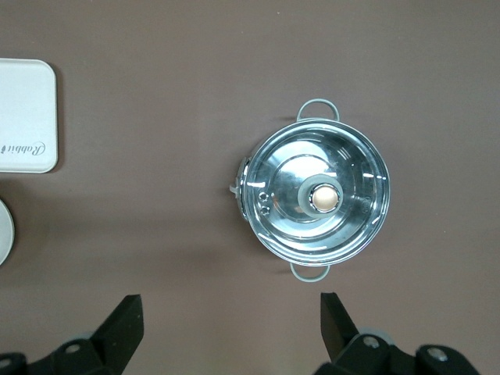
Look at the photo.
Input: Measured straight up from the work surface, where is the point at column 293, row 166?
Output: 31 mm
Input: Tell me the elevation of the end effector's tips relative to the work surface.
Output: 457 mm
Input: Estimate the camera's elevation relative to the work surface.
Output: 616 mm
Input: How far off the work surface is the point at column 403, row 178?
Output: 0 mm
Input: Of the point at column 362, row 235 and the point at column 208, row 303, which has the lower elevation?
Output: the point at column 208, row 303
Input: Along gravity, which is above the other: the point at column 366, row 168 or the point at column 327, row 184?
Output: the point at column 327, row 184
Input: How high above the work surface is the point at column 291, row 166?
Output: 31 mm
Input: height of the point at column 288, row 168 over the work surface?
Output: 31 mm
